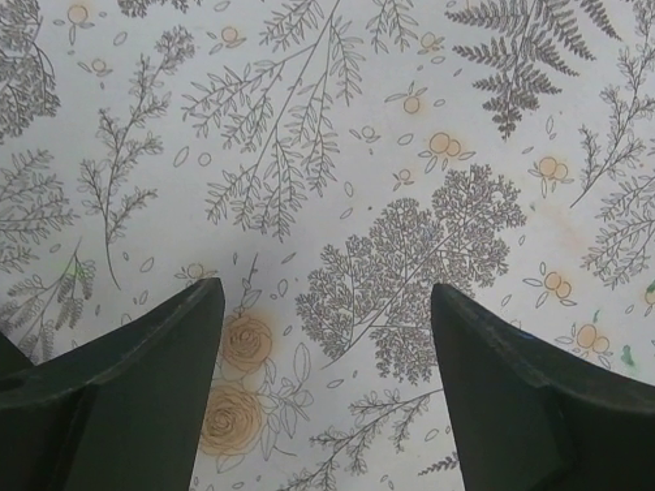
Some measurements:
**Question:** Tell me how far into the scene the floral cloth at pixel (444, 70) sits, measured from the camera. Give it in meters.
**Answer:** Around 0.258 m.

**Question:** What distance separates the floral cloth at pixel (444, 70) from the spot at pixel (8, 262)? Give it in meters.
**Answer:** Around 0.236 m.

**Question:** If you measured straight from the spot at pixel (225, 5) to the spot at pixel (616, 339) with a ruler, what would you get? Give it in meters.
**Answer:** Around 0.270 m.

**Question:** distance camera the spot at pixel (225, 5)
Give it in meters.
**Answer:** Around 0.245 m.

